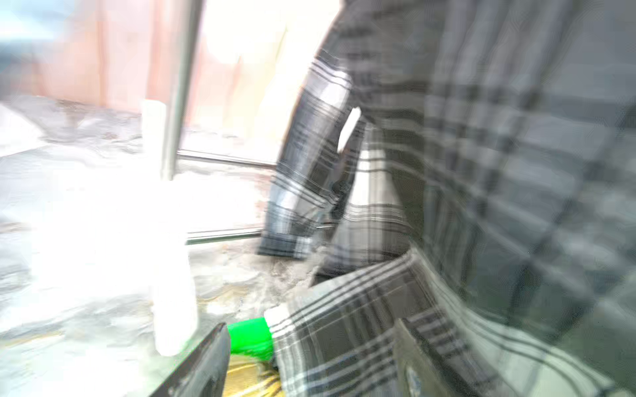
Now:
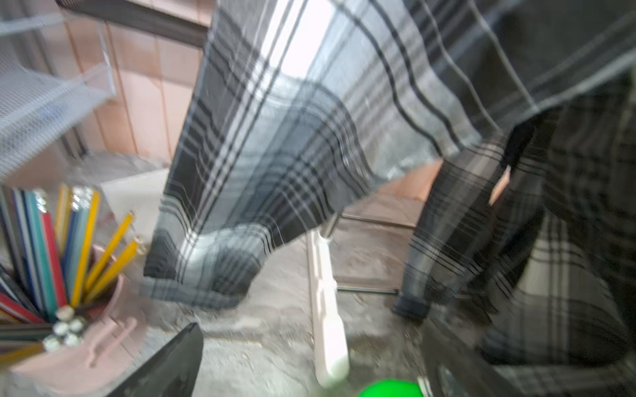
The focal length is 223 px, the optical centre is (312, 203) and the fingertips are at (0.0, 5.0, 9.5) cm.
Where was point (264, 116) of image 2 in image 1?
out of view
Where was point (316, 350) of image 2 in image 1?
[156, 318]
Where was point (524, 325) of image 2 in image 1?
[352, 235]
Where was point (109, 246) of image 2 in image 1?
out of view
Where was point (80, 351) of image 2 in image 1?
out of view
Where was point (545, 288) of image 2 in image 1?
[366, 197]
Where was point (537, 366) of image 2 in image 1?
[358, 269]
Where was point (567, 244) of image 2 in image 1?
[380, 152]
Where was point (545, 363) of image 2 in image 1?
[365, 265]
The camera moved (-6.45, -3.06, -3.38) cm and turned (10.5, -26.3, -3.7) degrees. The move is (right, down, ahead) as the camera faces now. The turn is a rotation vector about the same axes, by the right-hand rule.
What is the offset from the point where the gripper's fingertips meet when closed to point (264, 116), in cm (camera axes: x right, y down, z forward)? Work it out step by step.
Match in image 1: out of view, so can't triangulate
Depth by eye: about 12.6 cm
Right of the camera: about -2.7 cm
Down from the camera: about -4.6 cm
Offset = (right, down, depth) - fingertips = (-2.7, -4.6, 12.6) - (0.0, 5.0, 9.5) = (-2.7, -9.6, 3.1) cm
If I closed now, would that point be between the fingertips? no
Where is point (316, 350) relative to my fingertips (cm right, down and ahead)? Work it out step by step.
Match in image 1: (156, 318)
Lens distortion: small
Without the rotation = (156, 318) rotated by (-10.5, 26.3, 3.7) degrees = (263, 340)
Parallax in x = 263 - 316 = -53 px
Pixels from centre = 263 - 312 = -49 px
Depth = (focal length * move right - pixels from centre * move ahead) / parallax = (223 * (-6.45) - (-49) * (-3.38)) / (-53) = (-1438.35 - 165.62) / (-53) = -1603.97 / (-53) = 30.3 cm
Right of the camera: about 0.5 cm
Down from the camera: about 18.8 cm
Offset = (right, down, depth) - fingertips = (0.5, 18.8, 30.3) - (0.0, 5.0, 9.5) = (0.5, 13.8, 20.8) cm
If I closed now, would that point be between the fingertips? no
